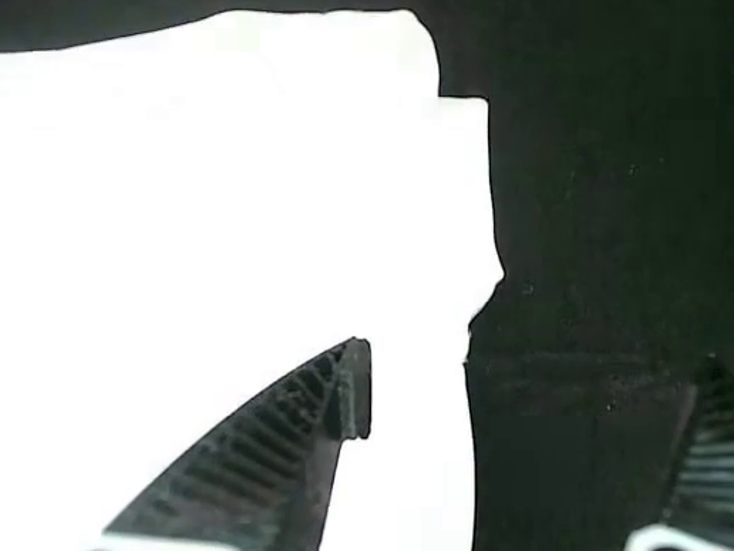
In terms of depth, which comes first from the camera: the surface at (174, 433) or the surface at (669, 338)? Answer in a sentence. That's the surface at (669, 338).
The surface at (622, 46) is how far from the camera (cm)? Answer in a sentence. Its depth is about 16.1cm.
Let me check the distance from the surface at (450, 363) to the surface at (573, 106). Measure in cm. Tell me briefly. Looks like 7.9cm.
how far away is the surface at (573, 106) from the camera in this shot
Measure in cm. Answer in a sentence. I'd estimate 16.6cm.
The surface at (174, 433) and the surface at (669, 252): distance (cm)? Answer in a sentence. It's about 15.6cm.
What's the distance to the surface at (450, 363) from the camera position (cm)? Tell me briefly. Looks like 18.6cm.
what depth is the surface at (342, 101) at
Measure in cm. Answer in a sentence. I'd say 17.4cm.
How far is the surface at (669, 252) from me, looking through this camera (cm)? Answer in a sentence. I'd say 17.1cm.
